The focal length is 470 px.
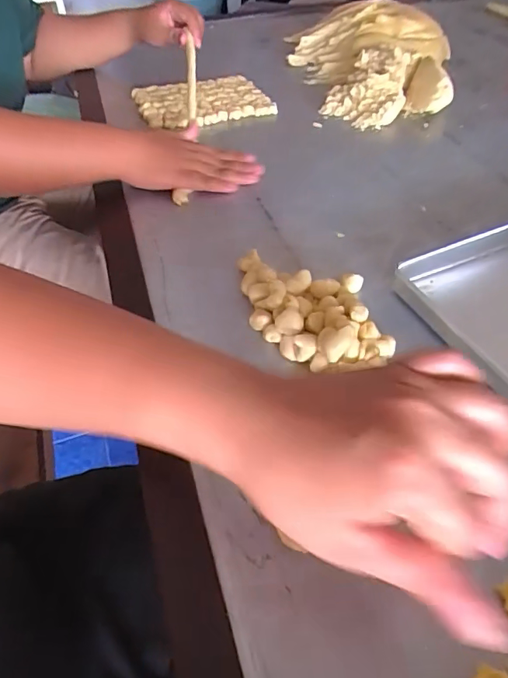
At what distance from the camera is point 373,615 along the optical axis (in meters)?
0.275

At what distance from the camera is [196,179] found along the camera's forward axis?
0.559 metres

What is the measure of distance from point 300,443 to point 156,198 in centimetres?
44.3

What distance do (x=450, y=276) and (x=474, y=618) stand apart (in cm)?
35.2

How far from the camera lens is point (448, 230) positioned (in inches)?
20.08

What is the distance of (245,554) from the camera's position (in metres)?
0.299

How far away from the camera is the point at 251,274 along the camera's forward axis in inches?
17.64

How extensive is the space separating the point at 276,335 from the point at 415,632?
22.6 cm

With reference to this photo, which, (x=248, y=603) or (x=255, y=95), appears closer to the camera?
(x=248, y=603)

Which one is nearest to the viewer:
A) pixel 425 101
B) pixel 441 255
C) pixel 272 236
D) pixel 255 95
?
pixel 441 255

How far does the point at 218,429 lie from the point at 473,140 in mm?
606

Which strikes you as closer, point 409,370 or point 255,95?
point 409,370

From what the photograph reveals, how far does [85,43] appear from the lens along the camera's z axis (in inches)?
32.04

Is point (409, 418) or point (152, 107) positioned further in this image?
point (152, 107)

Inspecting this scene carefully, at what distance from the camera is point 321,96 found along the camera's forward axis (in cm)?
74.8

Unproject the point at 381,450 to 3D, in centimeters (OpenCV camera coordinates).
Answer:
(5.1, 4.4, 18.8)

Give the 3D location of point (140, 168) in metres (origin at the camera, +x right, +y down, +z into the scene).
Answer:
(-0.130, -0.197, 0.531)

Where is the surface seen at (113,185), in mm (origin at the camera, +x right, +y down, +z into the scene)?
(-167, -183, 548)

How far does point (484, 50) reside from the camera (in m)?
0.906

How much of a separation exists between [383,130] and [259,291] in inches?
15.80

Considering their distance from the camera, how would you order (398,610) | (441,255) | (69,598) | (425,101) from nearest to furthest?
1. (398,610)
2. (69,598)
3. (441,255)
4. (425,101)

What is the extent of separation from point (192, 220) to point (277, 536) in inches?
14.65

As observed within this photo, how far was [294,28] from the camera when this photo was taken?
0.942 metres
